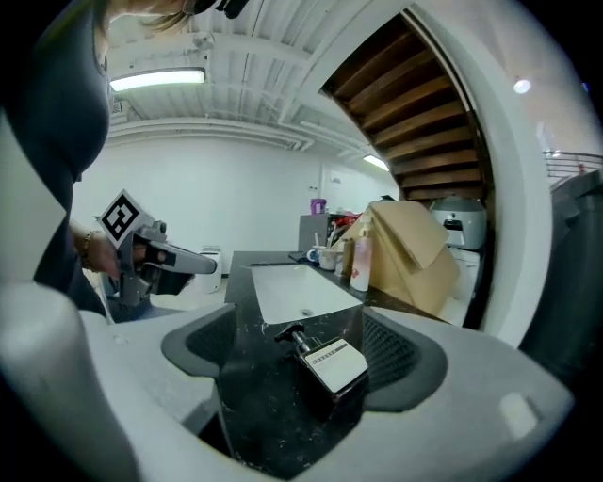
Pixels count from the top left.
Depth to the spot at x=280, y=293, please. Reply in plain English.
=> The estimated depth of the spot at x=280, y=293 from the camera is 16.8 inches.
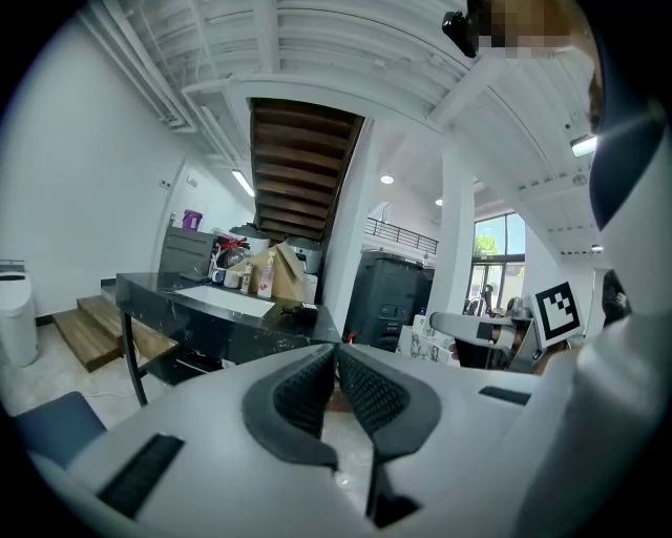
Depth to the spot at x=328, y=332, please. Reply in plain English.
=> The estimated depth of the spot at x=328, y=332 from the camera is 21.9 inches.
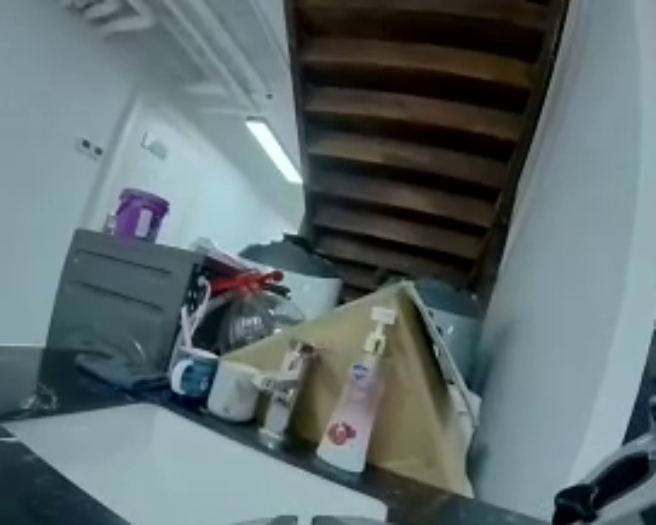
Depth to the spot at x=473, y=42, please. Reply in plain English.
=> The estimated depth of the spot at x=473, y=42 from the camera is 65.0 inches.
